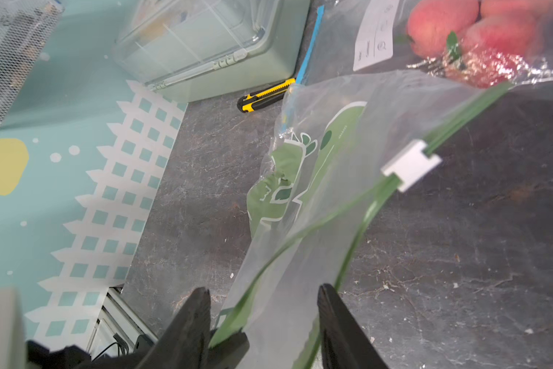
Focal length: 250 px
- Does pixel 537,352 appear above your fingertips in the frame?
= no
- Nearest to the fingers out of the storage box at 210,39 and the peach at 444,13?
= peach
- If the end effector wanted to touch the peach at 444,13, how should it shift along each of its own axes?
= 20.9 cm right; 11.0 cm up; 26.9 cm forward
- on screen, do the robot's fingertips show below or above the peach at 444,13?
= below
